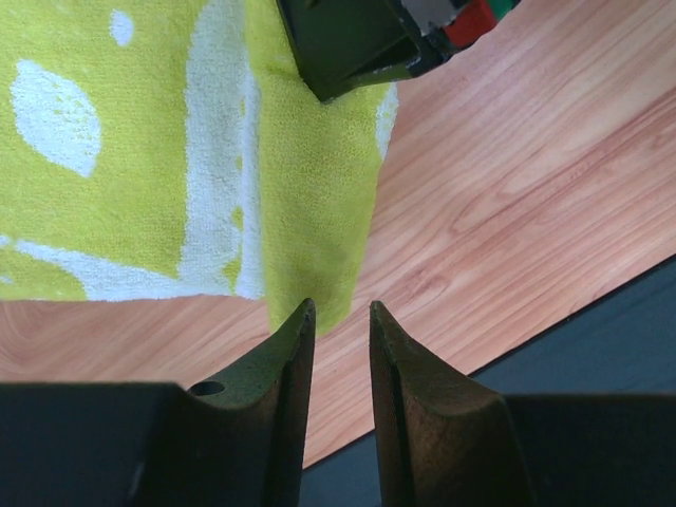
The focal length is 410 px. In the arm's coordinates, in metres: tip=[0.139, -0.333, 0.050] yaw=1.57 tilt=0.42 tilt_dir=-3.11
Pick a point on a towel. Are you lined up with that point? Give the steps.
Towel: pixel (174, 166)
Where the gripper would land: (343, 283)
Offset right in the picture ≈ -0.064 m
Offset up in the picture ≈ 0.047 m
Picture right, in the arm's axes = (cos(yaw), sin(yaw)) = (cos(1.57), sin(1.57)) = (0.001, 1.000)
Picture up, in the arm's axes = (-sin(yaw), cos(yaw)) = (-1.000, 0.001)
Move = offset right × picture right + offset up × picture up = -0.064 × (0.001, 1.000) + 0.047 × (-1.000, 0.001) = (-0.047, -0.064) m
Target = tip + move = (0.139, -0.333) + (-0.047, -0.064) = (0.092, -0.397) m
Distance to move = √((-0.047)² + (-0.064)²) = 0.079 m
Lined up (within 0.02 m)? 0.079 ≥ 0.02, so no
